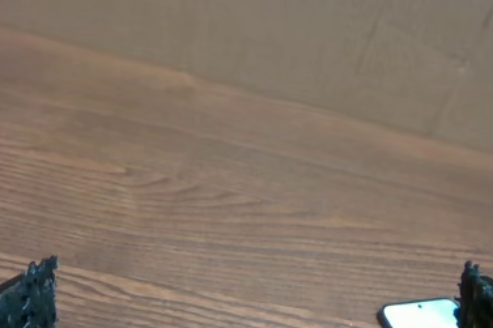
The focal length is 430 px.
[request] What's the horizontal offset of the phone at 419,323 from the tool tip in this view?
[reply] right 119 millimetres
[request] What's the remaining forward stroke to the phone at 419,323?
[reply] 156 millimetres
